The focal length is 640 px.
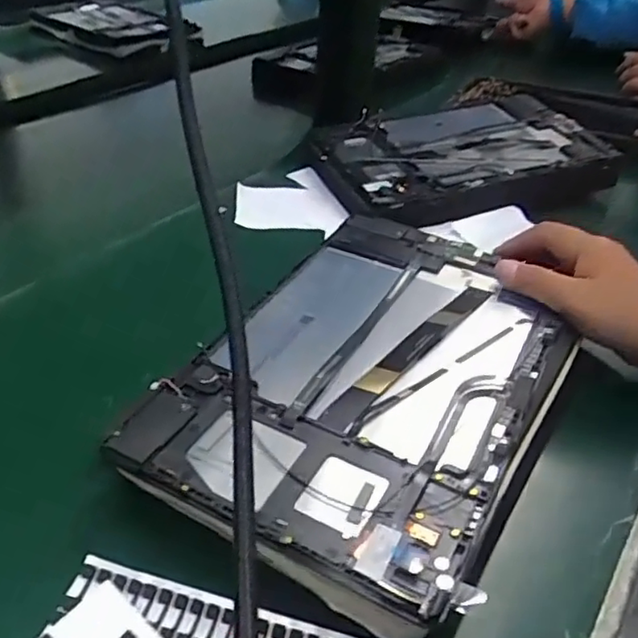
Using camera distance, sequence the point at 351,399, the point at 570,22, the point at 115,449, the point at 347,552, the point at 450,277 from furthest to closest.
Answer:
the point at 570,22
the point at 450,277
the point at 351,399
the point at 115,449
the point at 347,552

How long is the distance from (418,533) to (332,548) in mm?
33

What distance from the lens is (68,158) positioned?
76.3 cm

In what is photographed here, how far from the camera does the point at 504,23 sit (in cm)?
103.4

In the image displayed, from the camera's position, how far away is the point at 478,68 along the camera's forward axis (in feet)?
3.21

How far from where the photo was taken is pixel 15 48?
991 mm

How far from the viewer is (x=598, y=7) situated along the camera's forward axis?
920 millimetres

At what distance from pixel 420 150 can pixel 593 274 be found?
264 mm

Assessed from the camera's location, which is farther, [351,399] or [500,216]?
[500,216]

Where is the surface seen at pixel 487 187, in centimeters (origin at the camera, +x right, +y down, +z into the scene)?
(13.7, -10.7, 52.0)

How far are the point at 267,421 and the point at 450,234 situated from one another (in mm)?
290

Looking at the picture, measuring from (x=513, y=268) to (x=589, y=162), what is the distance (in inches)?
9.85

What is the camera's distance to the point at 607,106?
0.75 metres

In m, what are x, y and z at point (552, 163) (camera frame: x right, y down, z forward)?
(0.201, -0.134, 0.551)

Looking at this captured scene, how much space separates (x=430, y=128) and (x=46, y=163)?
46.8cm

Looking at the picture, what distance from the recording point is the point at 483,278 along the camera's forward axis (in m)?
0.38

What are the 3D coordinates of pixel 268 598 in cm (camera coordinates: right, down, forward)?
(-2.0, 11.1, 25.4)

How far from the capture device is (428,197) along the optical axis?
0.51 m

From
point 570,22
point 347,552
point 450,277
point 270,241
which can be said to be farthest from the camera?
point 570,22

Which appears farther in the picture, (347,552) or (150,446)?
(150,446)

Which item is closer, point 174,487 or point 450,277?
point 174,487

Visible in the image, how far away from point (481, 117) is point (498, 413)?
1.350 ft

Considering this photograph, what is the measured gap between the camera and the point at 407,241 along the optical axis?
0.41 m
